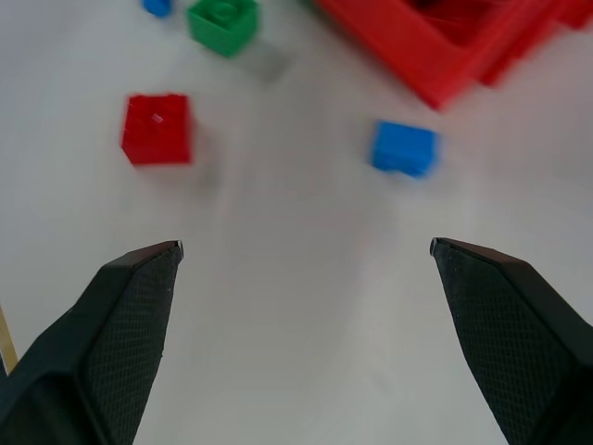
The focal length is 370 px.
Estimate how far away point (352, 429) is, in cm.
16.3
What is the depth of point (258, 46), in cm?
26.0
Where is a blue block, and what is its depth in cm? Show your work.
Location: (404, 148)
Endpoints: (373, 143), (437, 156)
Size in pixels = sqrt((437 - 373)^2 + (156 - 143)^2) = 65 px
Actual size: about 3.5 cm
Depth = focal length * actual size / size in pixels = 370 * 3.5 / 65 = 19.9 cm
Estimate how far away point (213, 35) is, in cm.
23.5
